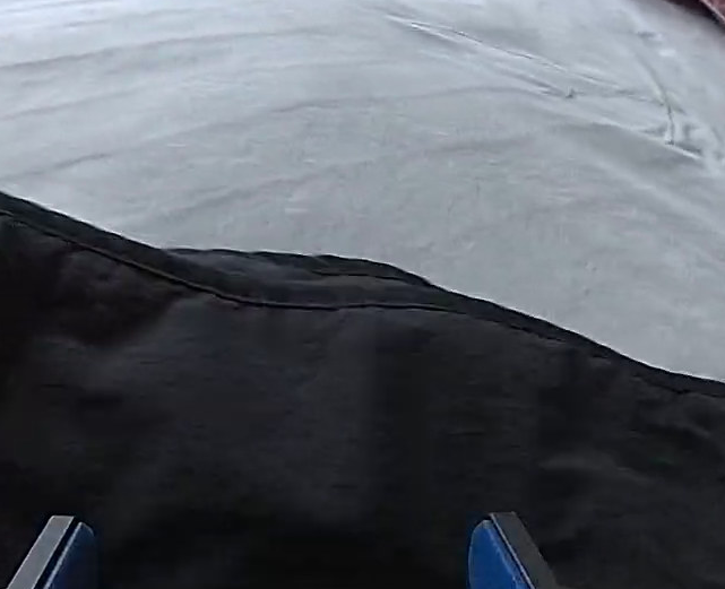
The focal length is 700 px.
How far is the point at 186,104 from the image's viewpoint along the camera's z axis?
1.246ft

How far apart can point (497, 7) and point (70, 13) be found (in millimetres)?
406

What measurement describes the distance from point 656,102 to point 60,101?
0.472 meters

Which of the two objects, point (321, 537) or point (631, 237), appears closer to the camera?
point (321, 537)

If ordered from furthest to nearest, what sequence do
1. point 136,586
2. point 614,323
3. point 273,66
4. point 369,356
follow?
point 273,66 > point 614,323 > point 369,356 > point 136,586

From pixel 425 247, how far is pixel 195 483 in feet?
0.670

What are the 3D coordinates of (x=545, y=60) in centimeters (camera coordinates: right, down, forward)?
(15.9, -19.9, 55.8)

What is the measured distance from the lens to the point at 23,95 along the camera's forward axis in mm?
363

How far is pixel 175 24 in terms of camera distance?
0.469 m

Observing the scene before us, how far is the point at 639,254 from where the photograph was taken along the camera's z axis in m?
0.356

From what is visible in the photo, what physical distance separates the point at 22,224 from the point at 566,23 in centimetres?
63.8

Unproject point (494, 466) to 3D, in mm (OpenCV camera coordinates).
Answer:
(31, 39, 156)

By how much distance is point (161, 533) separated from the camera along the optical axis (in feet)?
0.409

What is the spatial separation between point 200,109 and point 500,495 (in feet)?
0.980

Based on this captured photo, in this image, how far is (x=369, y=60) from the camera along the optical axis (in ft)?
1.552

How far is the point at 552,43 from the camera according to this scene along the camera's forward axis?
604 millimetres

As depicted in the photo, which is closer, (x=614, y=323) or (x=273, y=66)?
(x=614, y=323)

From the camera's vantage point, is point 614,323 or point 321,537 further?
point 614,323

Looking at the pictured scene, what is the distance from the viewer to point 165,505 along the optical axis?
12.9 centimetres

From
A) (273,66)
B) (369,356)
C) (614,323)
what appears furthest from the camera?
(273,66)

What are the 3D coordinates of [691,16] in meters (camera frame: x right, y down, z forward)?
(0.493, -0.411, 0.892)

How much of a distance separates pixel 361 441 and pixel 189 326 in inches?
2.01

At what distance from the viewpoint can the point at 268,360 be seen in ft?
0.537
